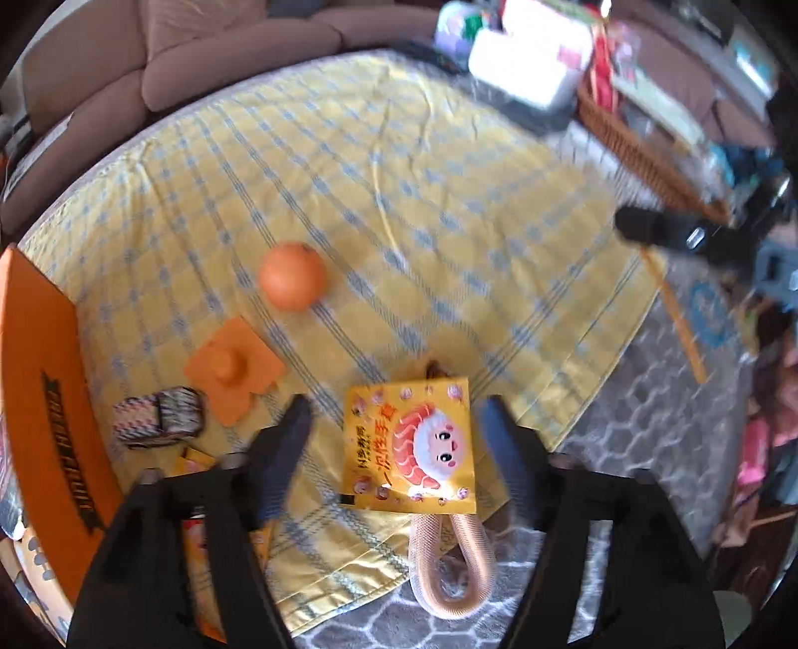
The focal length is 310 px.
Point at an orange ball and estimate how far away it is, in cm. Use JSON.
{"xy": [293, 275], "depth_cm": 15.2}
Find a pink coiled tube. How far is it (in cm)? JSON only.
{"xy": [449, 564], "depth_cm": 12.4}
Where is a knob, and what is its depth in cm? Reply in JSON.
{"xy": [232, 372], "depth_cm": 14.7}
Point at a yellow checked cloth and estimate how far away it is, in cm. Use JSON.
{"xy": [399, 200], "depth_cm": 22.5}
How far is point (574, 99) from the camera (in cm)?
34.6
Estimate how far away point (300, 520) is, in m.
0.127
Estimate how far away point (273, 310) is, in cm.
17.6
